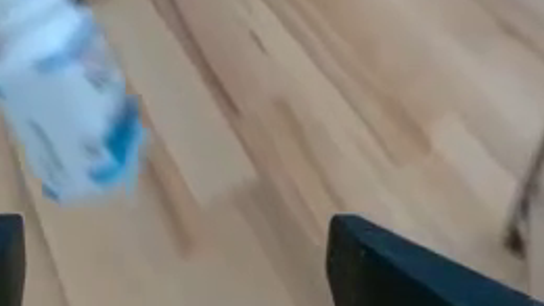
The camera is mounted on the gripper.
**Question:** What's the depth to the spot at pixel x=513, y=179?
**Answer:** 0.409 meters

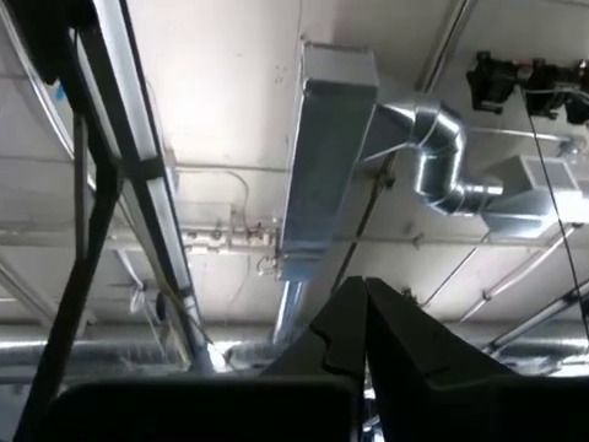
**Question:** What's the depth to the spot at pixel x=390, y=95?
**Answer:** 1.876 meters

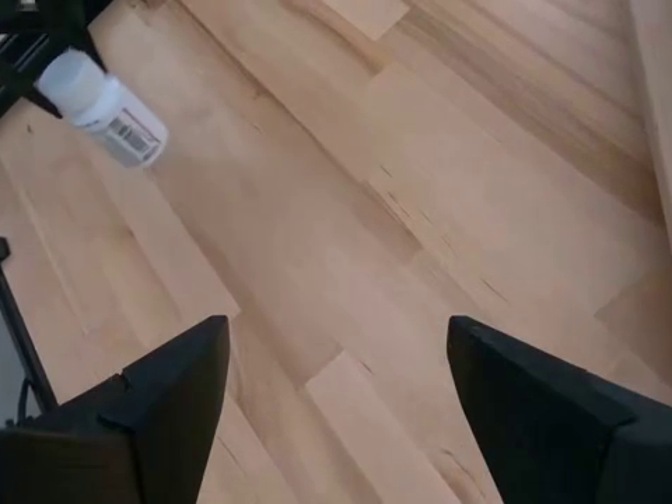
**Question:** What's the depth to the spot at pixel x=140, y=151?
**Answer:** 0.374 meters

